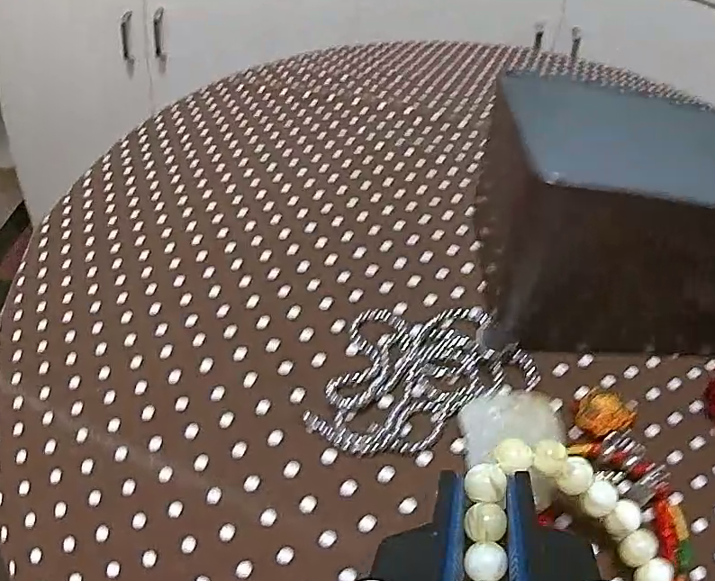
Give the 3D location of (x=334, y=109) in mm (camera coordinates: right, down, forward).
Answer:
(-17, -110, 331)

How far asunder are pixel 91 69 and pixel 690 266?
1.119 m

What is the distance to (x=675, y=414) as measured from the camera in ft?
0.533

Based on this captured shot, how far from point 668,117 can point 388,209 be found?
127 mm

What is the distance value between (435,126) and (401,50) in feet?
0.490

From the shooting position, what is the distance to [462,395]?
16.7 cm

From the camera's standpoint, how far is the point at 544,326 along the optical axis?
0.578ft

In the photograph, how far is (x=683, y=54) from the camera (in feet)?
2.805

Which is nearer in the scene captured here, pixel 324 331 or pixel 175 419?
pixel 175 419

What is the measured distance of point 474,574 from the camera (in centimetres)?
11.0

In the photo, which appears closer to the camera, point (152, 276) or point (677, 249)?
point (677, 249)

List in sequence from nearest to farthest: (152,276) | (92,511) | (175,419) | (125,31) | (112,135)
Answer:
(92,511), (175,419), (152,276), (125,31), (112,135)

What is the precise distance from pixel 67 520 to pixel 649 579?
159mm

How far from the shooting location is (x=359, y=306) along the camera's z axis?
20.0 centimetres

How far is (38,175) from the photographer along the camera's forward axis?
1117 mm

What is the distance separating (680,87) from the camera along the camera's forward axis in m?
0.900

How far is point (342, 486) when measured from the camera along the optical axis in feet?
0.481

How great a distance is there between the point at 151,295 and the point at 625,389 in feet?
0.576

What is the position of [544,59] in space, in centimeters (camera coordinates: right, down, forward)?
(15.4, -20.9, 44.4)

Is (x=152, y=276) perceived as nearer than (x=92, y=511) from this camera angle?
No

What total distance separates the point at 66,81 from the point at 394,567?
1177mm

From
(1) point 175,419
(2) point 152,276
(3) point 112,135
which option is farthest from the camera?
(3) point 112,135

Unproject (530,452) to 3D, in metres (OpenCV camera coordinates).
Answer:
(0.041, 0.039, 0.127)
